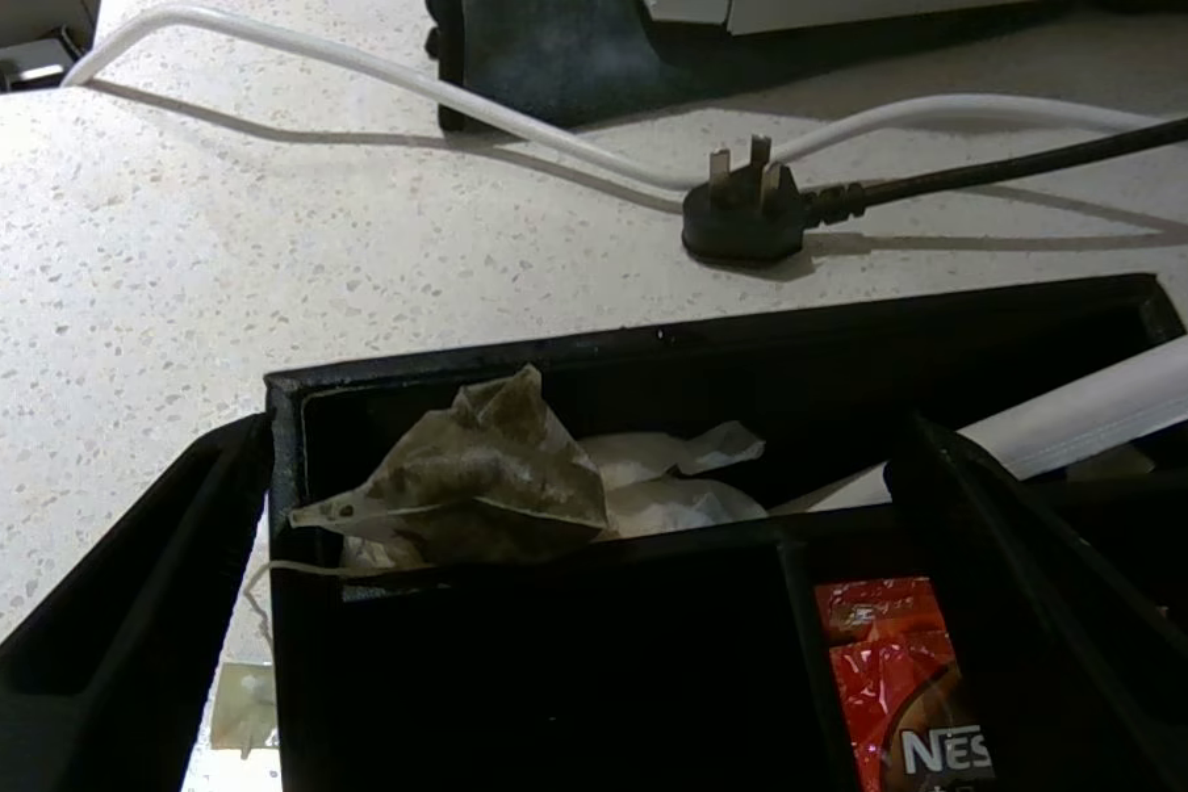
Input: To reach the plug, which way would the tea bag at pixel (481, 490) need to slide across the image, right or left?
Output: Right
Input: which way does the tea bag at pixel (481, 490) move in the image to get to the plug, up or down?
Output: Up
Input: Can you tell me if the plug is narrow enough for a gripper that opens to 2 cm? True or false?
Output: False
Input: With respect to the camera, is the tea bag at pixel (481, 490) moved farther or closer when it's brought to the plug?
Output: Farther
